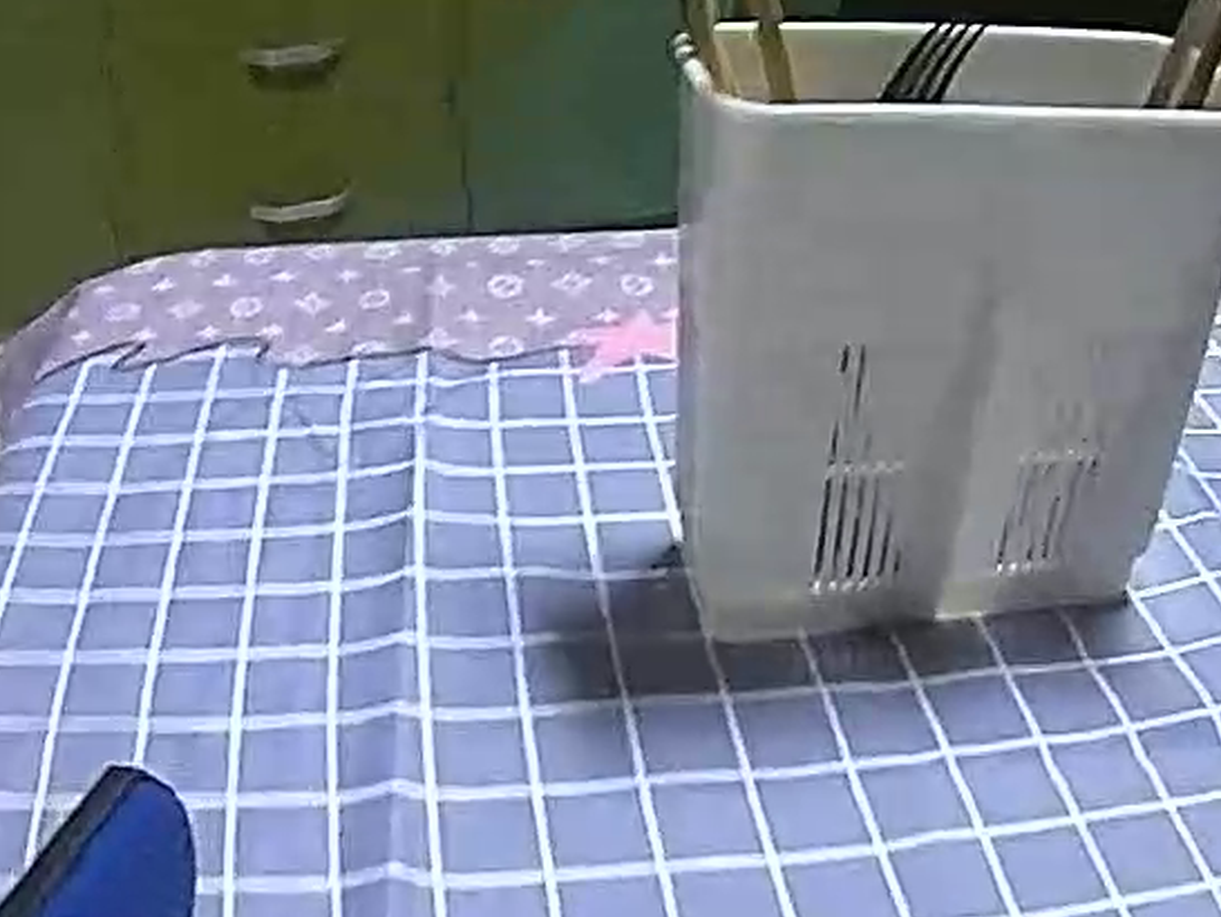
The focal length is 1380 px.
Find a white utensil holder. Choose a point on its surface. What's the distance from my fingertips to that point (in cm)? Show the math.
Where the fingertips would meet: at (746, 766), depth ≈ 13.1 cm
White utensil holder: at (944, 323), depth ≈ 33.3 cm
Forward = object depth - fingertip depth = 33.3 - 13.1 = 20.2 cm
Right of the fingertips ≈ 4.8 cm
Down from the fingertips ≈ -5.5 cm
Straight-line distance = sqrt(forward^2 + right^2 + down^2) = sqrt(20.2^2 + 4.8^2 + (-5.5)^2) = 21.5 cm
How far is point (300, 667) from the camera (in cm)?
36.1
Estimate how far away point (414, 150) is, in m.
1.84
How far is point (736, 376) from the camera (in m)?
0.33
